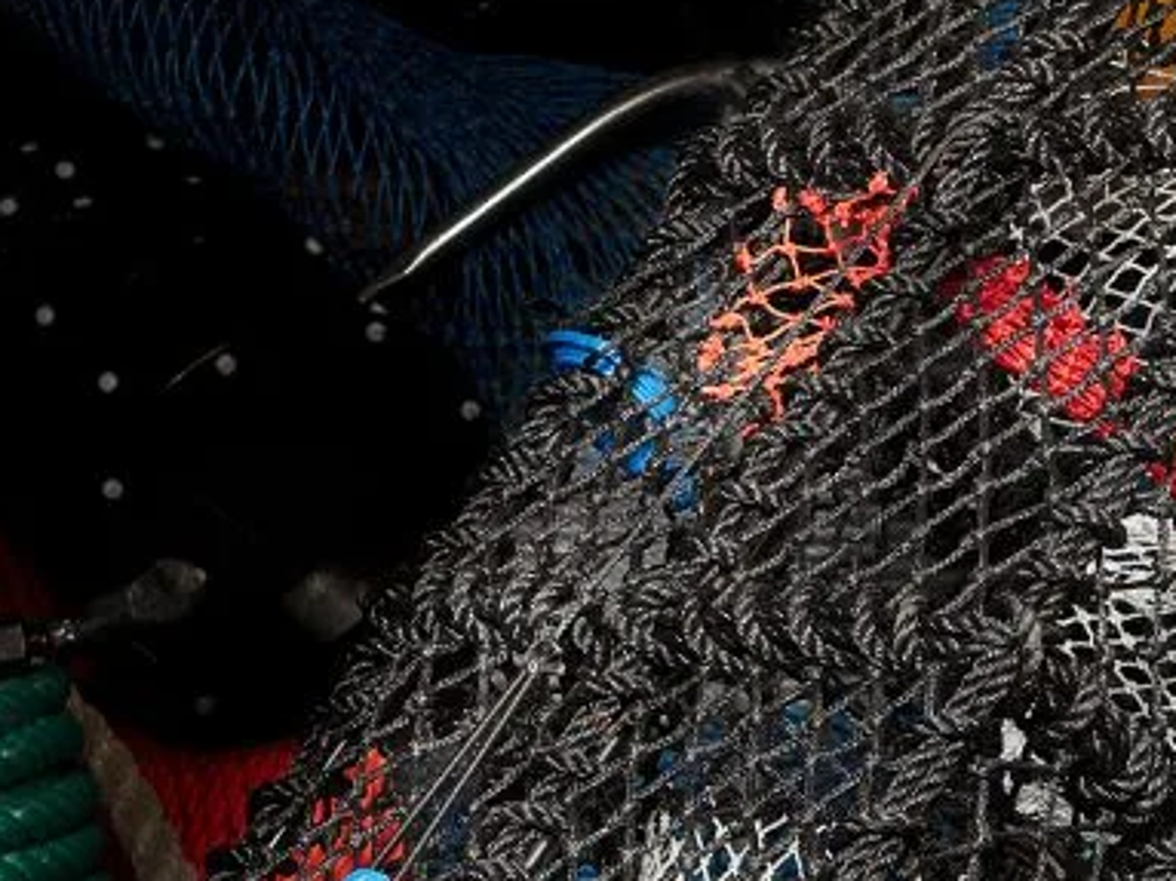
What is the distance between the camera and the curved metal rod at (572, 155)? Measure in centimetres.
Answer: 175 centimetres
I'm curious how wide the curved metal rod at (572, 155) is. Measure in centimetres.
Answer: 1 centimetre
